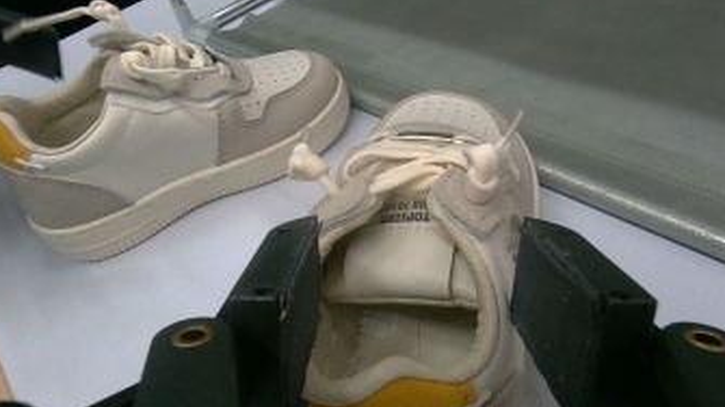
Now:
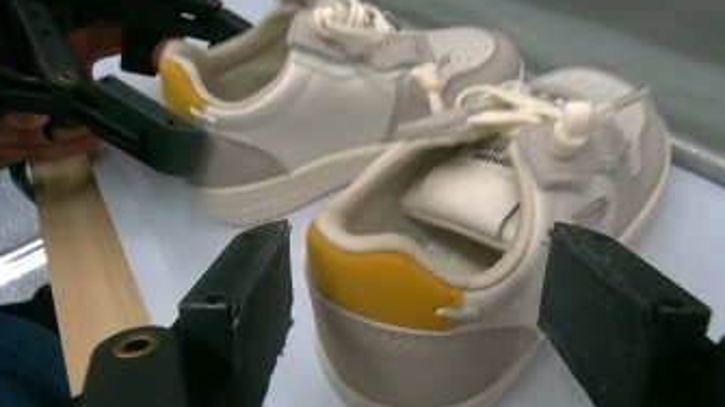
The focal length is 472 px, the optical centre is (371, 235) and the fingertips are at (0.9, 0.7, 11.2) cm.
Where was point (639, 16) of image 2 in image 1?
[501, 37]
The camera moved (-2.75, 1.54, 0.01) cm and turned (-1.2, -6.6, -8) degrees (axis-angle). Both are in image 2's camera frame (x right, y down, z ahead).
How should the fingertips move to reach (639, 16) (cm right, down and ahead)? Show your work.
Same point in image 1: (501, 37)
Lens distortion: small
With the camera's turn undone = (501, 37) rotated by (1.2, 6.6, 8) degrees = (592, 41)
Parallax in x = 592 − 639 = -47 px
Pixels from centre = 592 − 371 = 221 px
Depth = (focal length × move right − pixels from centre × move ahead) / parallax = (472 × (-2.75) − 221 × 0.01) / (-47) = (-1298 − 2.21) / (-47) = -1300.21 / (-47) = 27.7 cm
Right of the camera ≈ 15.9 cm
Down from the camera ≈ -13.0 cm
Offset = (right, down, depth) − fingertips = (15.9, -13.0, 27.7) − (0.9, 0.7, 11.2) = (15.0, -13.7, 16.5) cm
Would the fingertips close on that exact spot? no
